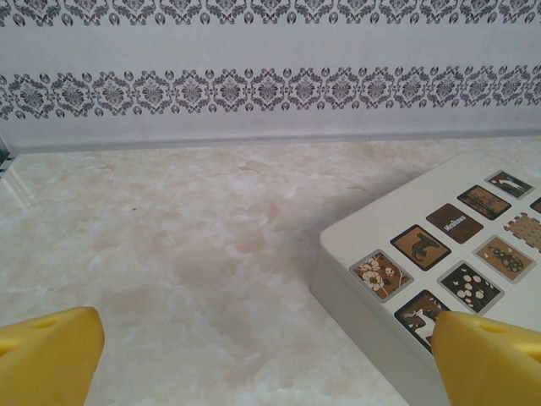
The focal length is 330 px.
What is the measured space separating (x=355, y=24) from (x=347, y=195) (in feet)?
0.81

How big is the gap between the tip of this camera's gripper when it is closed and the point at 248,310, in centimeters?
25.4

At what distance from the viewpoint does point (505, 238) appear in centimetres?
29.8

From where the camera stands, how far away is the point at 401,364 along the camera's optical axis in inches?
10.33

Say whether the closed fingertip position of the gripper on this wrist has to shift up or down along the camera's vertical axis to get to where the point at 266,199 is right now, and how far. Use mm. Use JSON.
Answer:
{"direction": "up", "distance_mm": 43}

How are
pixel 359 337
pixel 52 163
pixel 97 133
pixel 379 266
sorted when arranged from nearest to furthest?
1. pixel 379 266
2. pixel 359 337
3. pixel 52 163
4. pixel 97 133

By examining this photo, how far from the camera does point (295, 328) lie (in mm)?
324

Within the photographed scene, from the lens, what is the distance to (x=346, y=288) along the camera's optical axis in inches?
11.27

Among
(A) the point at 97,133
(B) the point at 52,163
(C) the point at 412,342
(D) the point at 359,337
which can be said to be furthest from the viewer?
(A) the point at 97,133

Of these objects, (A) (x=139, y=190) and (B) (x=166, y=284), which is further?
(A) (x=139, y=190)

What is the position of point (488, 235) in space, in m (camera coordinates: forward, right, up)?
(0.301, 0.204, -0.027)

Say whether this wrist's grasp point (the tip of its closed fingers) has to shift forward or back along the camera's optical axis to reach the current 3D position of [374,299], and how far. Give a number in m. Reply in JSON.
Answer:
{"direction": "forward", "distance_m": 0.162}

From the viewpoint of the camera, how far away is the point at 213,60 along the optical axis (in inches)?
19.27

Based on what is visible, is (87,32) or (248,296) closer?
(248,296)

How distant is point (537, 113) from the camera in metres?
0.60

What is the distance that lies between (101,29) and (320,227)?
39.7cm

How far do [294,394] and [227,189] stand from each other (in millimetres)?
271

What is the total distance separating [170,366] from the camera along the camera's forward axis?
0.30 m

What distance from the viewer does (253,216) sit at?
16.94 inches

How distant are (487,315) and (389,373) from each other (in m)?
0.09

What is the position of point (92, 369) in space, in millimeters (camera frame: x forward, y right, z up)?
(91, -48, -45)

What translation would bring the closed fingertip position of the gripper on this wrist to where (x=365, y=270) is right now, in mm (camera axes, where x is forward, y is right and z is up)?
(180, 82, -19)

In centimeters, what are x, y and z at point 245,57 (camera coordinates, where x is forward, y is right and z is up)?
(49.1, -2.9, 22.0)

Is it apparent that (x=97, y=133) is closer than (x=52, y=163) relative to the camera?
No

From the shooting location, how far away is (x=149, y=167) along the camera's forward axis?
49.7 centimetres

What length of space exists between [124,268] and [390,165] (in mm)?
401

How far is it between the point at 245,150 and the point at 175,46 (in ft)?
0.59
